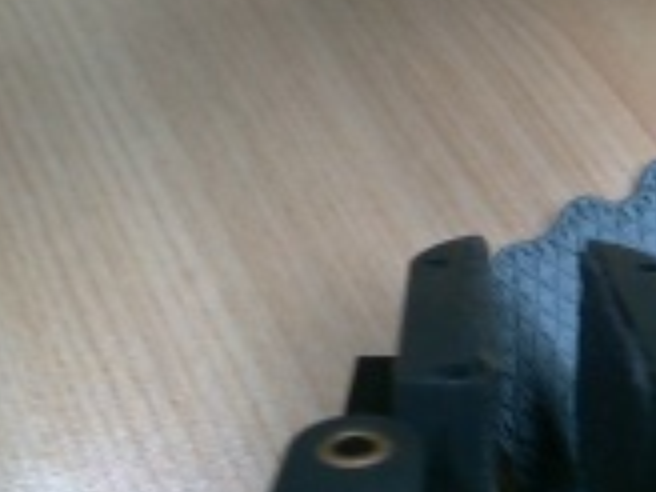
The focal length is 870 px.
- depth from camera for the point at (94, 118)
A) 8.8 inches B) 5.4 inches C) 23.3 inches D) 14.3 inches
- B) 5.4 inches
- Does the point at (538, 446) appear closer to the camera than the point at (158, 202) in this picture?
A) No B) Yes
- B) Yes
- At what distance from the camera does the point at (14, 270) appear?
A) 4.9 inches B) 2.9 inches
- A) 4.9 inches
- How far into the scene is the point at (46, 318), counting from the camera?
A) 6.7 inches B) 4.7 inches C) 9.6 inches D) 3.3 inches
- B) 4.7 inches
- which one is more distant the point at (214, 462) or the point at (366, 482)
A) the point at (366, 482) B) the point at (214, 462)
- B) the point at (214, 462)
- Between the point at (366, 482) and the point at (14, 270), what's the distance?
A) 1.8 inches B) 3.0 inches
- B) 3.0 inches
